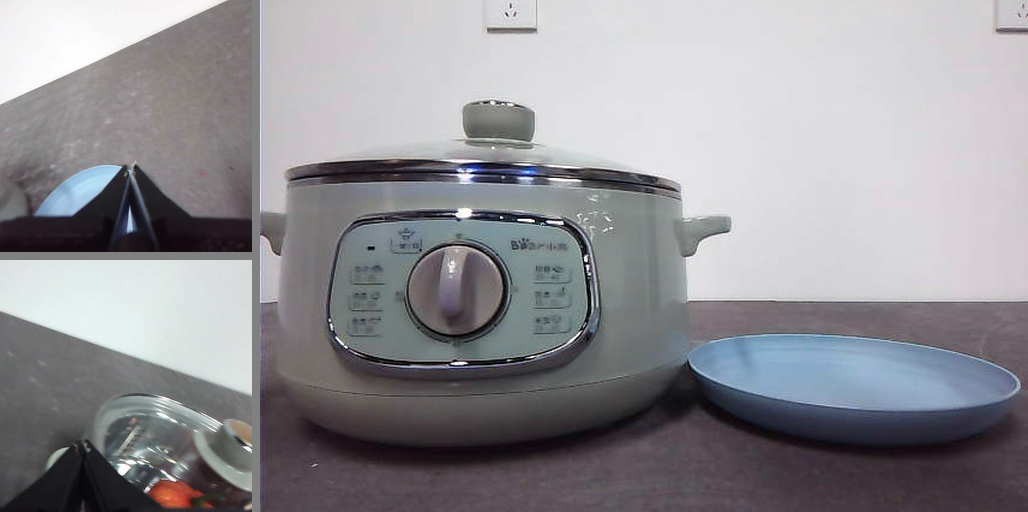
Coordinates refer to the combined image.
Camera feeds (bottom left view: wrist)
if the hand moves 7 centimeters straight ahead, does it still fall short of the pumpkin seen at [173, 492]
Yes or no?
yes

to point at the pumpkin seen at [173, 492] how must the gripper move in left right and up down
right by 9.1 centimeters; down by 13.1 centimeters

